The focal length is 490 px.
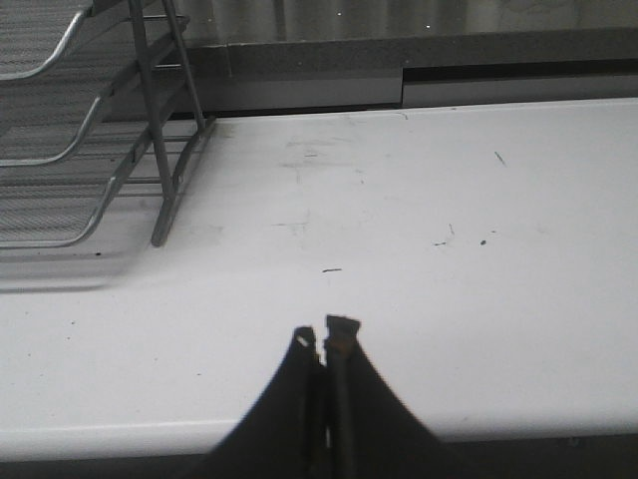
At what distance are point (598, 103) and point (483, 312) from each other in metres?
0.465

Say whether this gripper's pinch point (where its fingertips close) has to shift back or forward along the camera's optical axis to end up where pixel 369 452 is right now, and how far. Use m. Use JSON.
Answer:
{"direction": "back", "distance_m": 0.051}

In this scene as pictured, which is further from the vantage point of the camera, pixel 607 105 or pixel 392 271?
pixel 607 105

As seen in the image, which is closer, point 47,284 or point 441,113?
point 47,284

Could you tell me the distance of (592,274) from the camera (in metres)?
0.370

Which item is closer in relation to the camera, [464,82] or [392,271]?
[392,271]

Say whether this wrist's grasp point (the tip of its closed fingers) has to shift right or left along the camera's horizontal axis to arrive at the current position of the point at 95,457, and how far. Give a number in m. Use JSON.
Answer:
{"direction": "left", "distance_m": 0.125}

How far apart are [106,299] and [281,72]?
37.8 cm

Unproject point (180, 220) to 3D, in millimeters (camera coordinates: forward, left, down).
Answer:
(460, 126, -8)

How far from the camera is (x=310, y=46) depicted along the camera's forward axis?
2.001ft

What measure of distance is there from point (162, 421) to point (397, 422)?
9.60 inches

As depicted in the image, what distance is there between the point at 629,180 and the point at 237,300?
39.9 centimetres

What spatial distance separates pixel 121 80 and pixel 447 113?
16.45 inches

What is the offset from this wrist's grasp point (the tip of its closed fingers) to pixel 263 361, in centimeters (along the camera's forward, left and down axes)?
(19.8, 3.6, 5.3)

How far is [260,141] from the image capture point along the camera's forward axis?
1.972ft

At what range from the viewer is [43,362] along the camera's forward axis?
1.055 ft

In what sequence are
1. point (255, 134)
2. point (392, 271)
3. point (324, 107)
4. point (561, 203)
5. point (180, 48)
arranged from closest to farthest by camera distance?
point (392, 271), point (561, 203), point (180, 48), point (255, 134), point (324, 107)

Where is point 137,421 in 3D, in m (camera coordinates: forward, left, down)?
(0.282, 0.102, 0.110)

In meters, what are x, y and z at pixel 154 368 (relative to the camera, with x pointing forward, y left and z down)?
(0.313, 0.103, 0.089)

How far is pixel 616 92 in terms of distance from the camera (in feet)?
2.164

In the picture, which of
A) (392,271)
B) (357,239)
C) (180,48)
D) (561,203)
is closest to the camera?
(392,271)

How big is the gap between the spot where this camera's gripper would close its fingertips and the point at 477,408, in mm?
198

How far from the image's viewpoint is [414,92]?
2.154ft

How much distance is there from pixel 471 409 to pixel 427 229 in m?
0.182

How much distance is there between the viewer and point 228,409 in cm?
28.6

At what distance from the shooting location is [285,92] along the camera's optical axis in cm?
65.1

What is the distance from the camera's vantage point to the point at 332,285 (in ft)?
1.222
